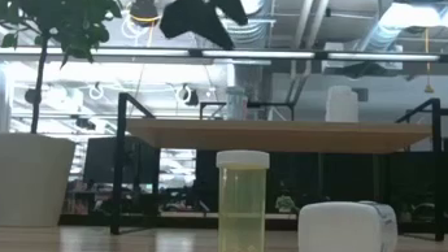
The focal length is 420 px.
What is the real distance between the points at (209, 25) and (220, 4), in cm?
5.8
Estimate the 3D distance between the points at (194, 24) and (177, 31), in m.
0.068
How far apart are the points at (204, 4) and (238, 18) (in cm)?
8.4
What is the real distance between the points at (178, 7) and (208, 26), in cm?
4.4
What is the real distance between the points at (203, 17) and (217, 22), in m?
0.018
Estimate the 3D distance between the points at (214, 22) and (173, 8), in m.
0.055
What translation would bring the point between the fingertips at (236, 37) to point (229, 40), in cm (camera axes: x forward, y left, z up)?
2.1, 1.0, 0.2
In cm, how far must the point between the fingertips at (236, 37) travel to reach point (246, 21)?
2.6
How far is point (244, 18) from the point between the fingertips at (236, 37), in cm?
2.7
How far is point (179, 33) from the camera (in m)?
0.565
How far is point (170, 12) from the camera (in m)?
0.526
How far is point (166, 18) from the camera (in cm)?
52.9
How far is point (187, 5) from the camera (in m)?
0.518
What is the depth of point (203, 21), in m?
0.511
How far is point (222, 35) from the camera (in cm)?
50.9
